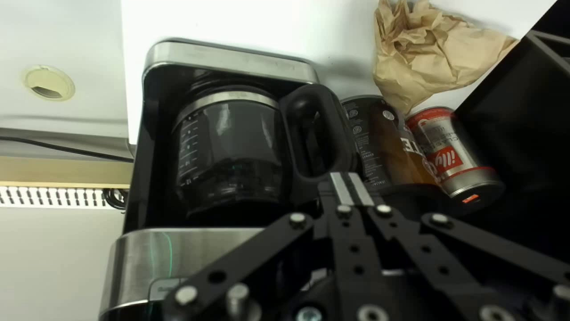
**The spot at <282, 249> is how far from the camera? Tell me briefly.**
About 4.1 inches from the camera.

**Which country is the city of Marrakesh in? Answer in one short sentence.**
Marrakesh is in Morocco.

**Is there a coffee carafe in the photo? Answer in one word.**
Yes

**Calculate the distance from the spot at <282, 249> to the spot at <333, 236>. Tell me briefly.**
Looks like 0.7 inches.

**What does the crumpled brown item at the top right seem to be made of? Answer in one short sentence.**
It seems to be made of paper.

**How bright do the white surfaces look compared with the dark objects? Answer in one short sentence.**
The white surfaces look very bright, while the dark objects show little detail.

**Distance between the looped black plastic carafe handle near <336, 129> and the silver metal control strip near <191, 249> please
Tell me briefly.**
Around 6.3 inches.

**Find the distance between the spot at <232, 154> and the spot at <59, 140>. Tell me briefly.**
Straight line: 17.8 inches.

